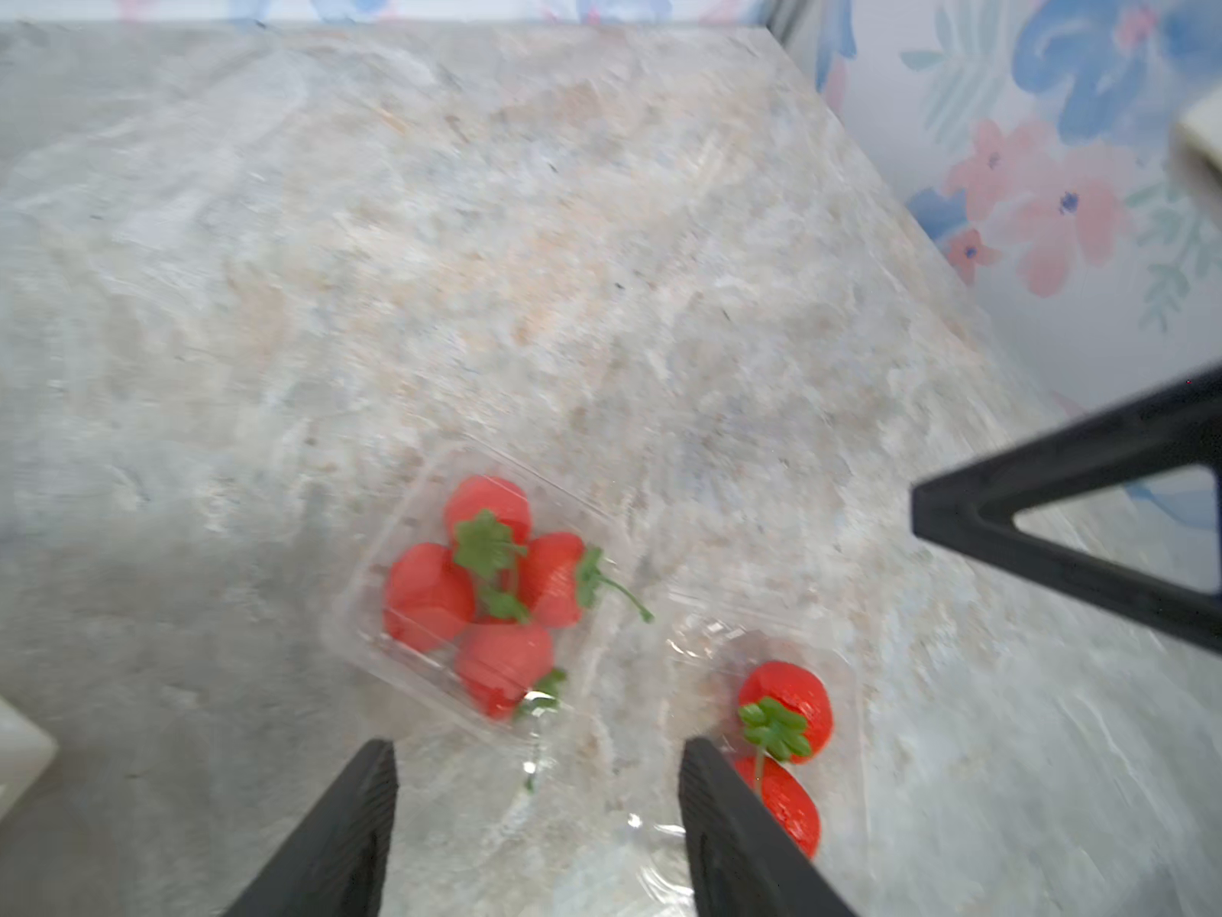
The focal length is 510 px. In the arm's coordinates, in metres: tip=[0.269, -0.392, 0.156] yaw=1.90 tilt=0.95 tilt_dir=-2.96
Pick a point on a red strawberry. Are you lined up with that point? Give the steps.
Red strawberry: pixel (426, 590)
Where the gripper would land, going straight down: (473, 750)
Gap right in the image ≈ -0.026 m
Gap up in the image ≈ 0.054 m
Image right, in the arm's axes = (cos(yaw), sin(yaw)) = (cos(1.90), sin(1.90)) = (-0.323, 0.946)
Image up, in the arm's axes = (-sin(yaw), cos(yaw)) = (-0.946, -0.323)
Move = gap right × image right + gap up × image up = -0.026 × (-0.323, 0.946) + 0.054 × (-0.946, -0.323) = (-0.043, -0.042) m
Goal = tip + move = (0.269, -0.392) + (-0.043, -0.042) = (0.226, -0.434) m
Distance to move = √((-0.043)² + (-0.042)²) = 0.060 m
Lined up (within 0.02 m)? 0.060 ≥ 0.02, so no
